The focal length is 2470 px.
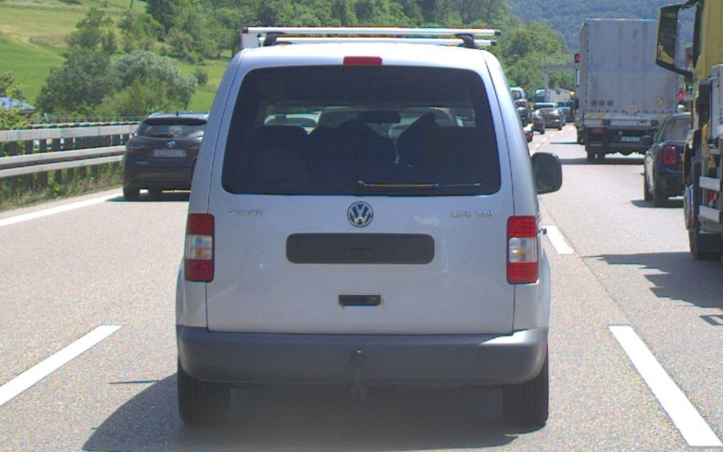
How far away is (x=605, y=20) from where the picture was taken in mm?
65563

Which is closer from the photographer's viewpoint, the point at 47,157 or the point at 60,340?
the point at 60,340

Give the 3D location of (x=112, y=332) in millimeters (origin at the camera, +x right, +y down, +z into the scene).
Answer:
(-1651, 699, 16512)

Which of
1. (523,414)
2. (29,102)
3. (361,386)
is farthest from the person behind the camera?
(29,102)

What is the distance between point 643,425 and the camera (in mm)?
11753

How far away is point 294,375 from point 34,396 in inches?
105

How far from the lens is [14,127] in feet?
145

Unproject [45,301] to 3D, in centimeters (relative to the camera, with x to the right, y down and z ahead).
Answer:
(-244, 58, 1922)

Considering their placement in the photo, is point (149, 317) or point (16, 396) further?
point (149, 317)

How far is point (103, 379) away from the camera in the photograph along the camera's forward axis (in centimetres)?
1365

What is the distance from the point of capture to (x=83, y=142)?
45641mm

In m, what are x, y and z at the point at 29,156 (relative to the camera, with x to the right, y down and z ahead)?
(-5.16, -1.07, 38.64)

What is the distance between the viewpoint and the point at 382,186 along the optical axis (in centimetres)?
1092

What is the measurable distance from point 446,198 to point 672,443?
5.21 ft

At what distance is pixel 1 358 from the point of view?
1492 centimetres

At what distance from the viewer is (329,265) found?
1074cm

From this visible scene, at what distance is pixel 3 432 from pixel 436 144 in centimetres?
250

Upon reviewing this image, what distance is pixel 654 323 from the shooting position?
17218mm

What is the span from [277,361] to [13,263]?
43.5 feet

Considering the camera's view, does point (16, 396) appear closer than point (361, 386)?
No

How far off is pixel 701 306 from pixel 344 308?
26.4 ft

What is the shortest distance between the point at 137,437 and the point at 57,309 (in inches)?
269

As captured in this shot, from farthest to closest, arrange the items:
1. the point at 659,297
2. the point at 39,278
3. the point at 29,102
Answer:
the point at 29,102, the point at 39,278, the point at 659,297
